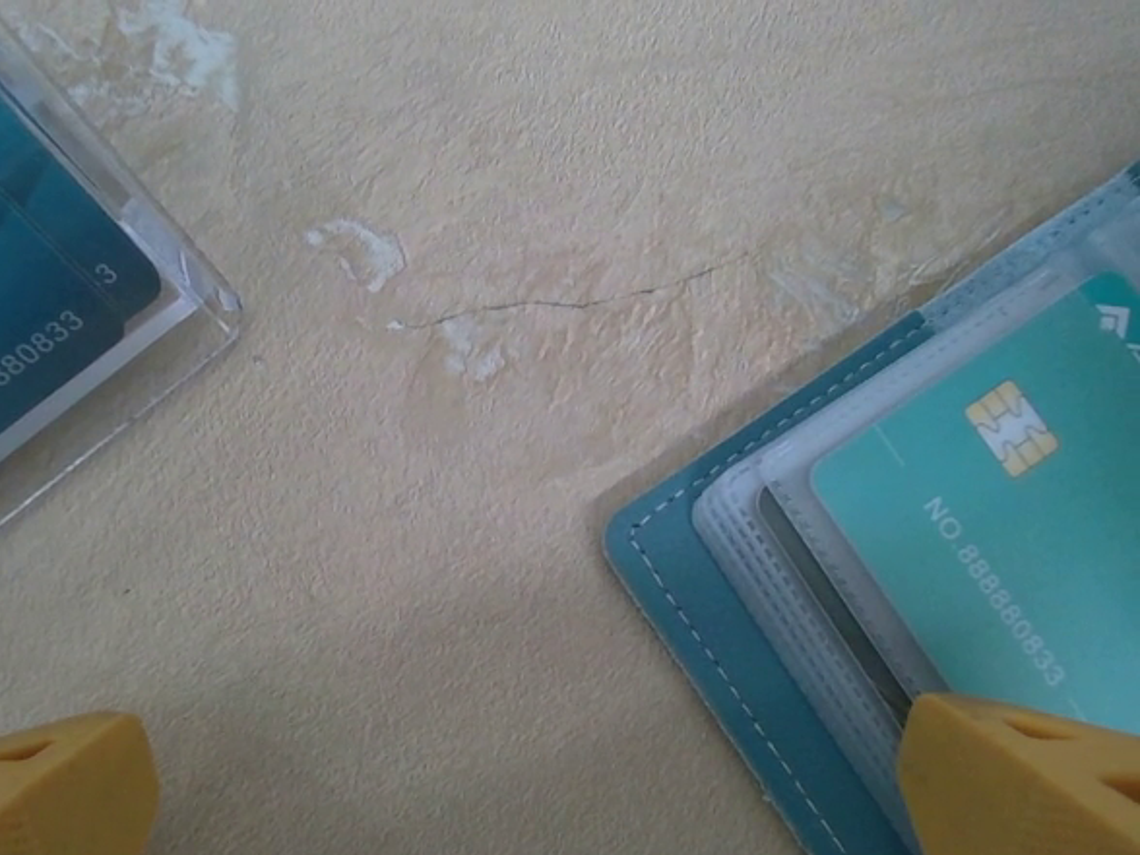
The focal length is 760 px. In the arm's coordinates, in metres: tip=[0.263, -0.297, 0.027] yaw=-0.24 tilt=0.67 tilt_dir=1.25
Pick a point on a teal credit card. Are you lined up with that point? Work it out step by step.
Teal credit card: at (987, 503)
Where the gripper would land if it went straight down: (513, 725)
Offset right in the picture: about 0.061 m
Offset up in the picture: about 0.029 m
Picture right, in the arm's axes = (cos(yaw), sin(yaw)) = (cos(-0.24), sin(-0.24)) = (0.971, -0.238)
Picture up, in the arm's axes = (-sin(yaw), cos(yaw)) = (0.238, 0.971)
Move = offset right * picture right + offset up * picture up = 0.061 * (0.971, -0.238) + 0.029 * (0.238, 0.971) = (0.066, 0.014) m
Goal = tip + move = (0.263, -0.297) + (0.066, 0.014) = (0.329, -0.283) m
Distance to move = sqrt(0.066^2 + 0.014^2) = 0.067 m
Lined up (within 0.02 m)? 0.067 >= 0.02, so no
